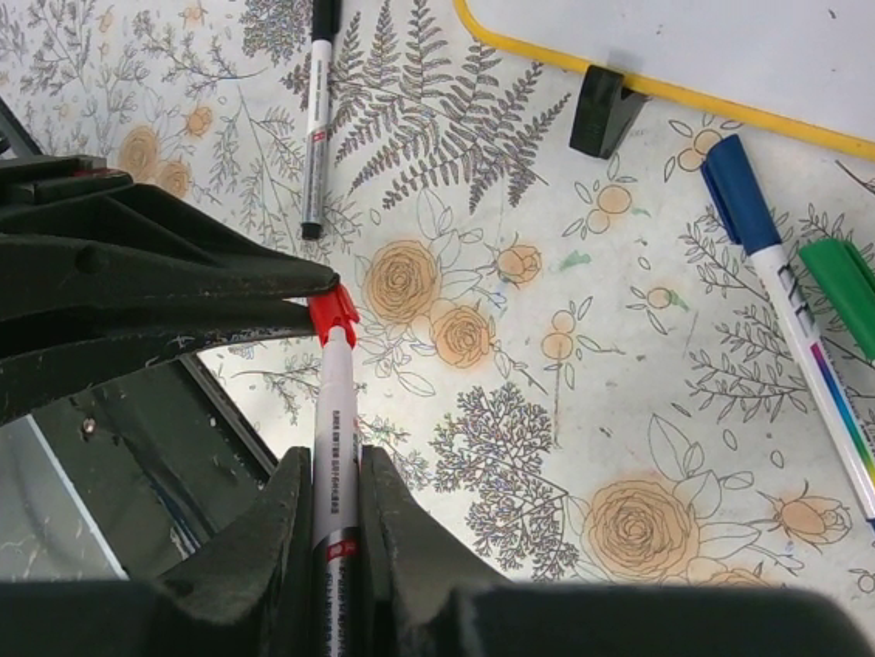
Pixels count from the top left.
- How much do the fingers need to go left or right to get in line with the cap at (869, 313)?
a. 0.17 m left
b. 0.17 m right
- b
- find the forward offset of the cap at (869, 313) from the fingertips along the gripper's pointing direction
a. 0.14 m
b. 0.07 m
- b
